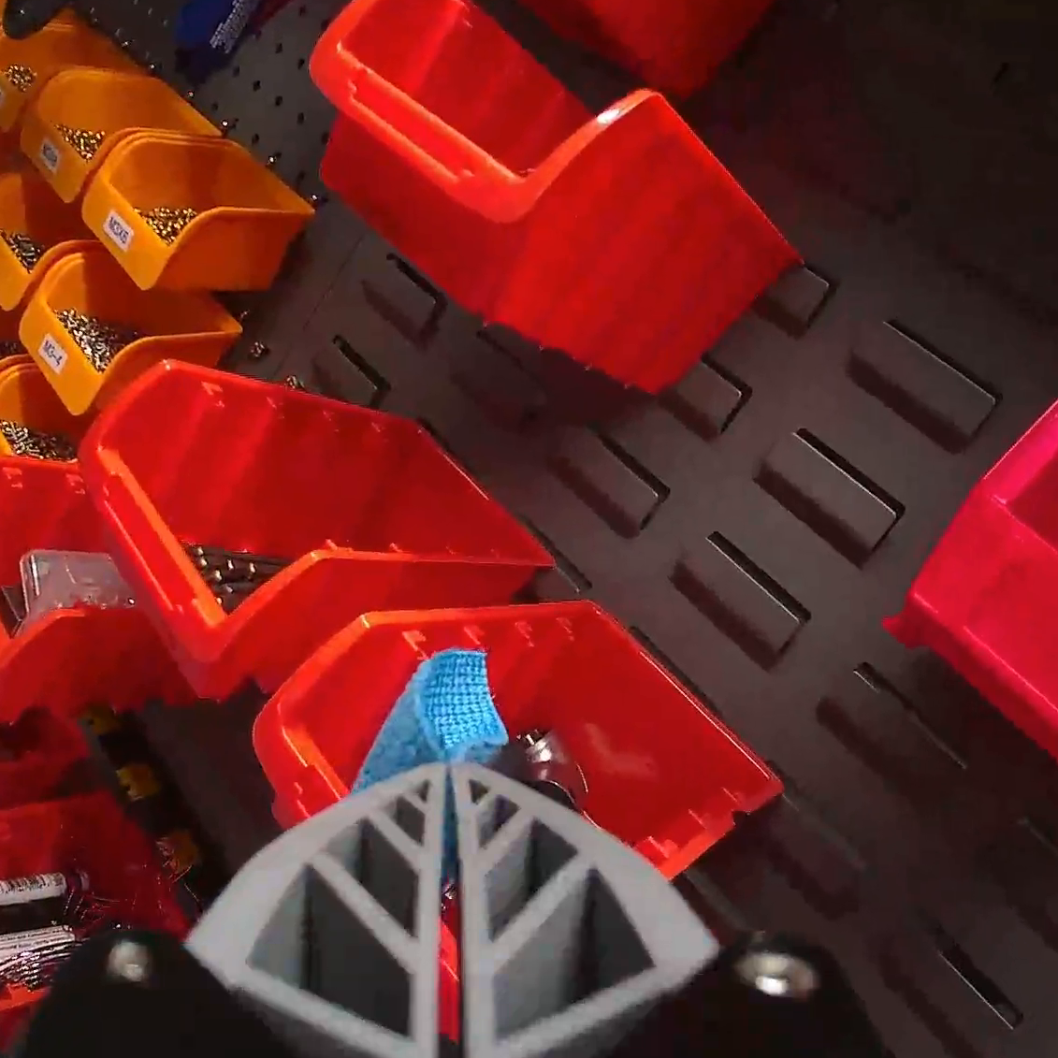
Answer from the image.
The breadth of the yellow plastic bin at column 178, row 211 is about eleven centimetres.
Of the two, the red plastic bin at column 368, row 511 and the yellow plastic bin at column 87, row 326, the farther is the yellow plastic bin.
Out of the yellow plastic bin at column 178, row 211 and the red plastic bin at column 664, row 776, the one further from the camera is the yellow plastic bin.
